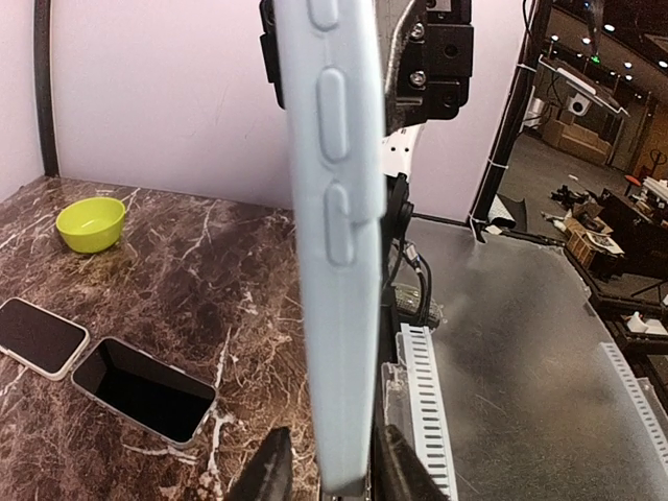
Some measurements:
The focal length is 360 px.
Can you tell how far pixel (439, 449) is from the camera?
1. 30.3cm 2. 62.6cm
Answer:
1
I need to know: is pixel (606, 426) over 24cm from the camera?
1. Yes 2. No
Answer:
1
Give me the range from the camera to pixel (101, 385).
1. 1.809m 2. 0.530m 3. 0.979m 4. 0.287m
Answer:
4
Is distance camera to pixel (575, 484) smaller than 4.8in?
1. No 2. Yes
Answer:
1
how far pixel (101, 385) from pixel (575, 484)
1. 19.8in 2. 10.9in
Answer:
1
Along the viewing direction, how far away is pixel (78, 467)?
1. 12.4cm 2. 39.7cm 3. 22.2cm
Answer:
3
